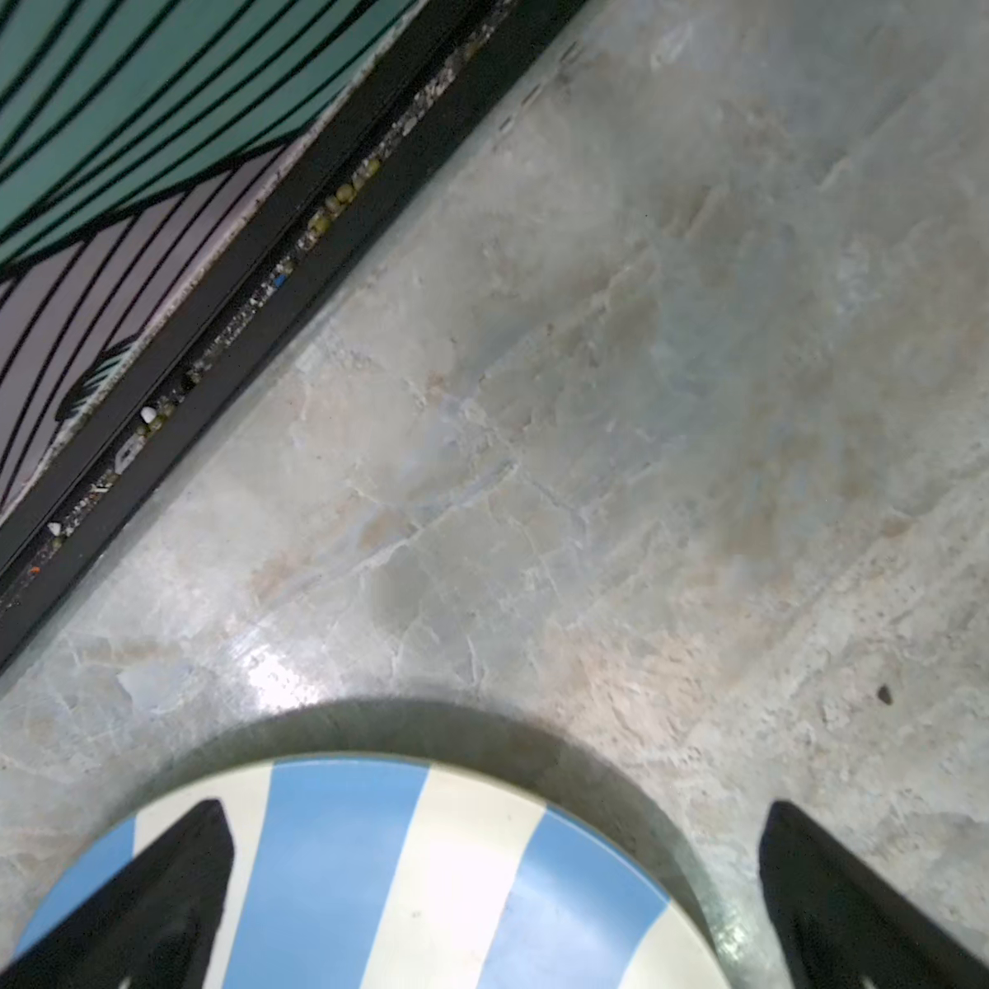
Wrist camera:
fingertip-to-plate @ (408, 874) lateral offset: left by 2.3 centimeters
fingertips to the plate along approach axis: 2.7 centimeters
